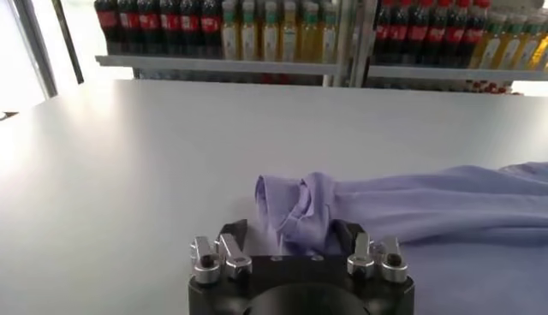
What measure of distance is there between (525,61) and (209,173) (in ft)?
4.453

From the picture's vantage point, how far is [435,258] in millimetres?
239

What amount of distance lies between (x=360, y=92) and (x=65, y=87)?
1.894 m

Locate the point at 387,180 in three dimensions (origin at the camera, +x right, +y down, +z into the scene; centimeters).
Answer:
(11.6, 1.8, 28.8)

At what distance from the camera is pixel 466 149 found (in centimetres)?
38.1

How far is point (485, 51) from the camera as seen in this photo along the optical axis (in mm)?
1062

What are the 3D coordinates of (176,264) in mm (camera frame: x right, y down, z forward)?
(-71, 75, 206)

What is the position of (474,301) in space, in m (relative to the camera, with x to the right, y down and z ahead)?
(0.134, 0.093, 0.186)

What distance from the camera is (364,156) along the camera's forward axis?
13.88 inches

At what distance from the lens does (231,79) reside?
4.297 ft

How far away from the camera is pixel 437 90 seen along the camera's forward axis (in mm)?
1372

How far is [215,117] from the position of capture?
1.400ft

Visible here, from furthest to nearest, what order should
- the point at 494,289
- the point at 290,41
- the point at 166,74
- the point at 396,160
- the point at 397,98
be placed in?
the point at 166,74
the point at 290,41
the point at 397,98
the point at 396,160
the point at 494,289

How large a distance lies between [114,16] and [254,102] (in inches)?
32.19

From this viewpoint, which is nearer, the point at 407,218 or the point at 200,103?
the point at 407,218

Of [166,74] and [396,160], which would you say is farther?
[166,74]

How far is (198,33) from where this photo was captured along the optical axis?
1.012m

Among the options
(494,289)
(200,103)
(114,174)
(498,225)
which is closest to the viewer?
(494,289)

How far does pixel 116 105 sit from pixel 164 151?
180 millimetres

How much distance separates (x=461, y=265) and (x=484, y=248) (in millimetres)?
33

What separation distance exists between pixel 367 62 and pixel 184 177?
85.5 cm

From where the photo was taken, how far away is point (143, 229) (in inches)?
9.12

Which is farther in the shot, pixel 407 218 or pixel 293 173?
pixel 293 173
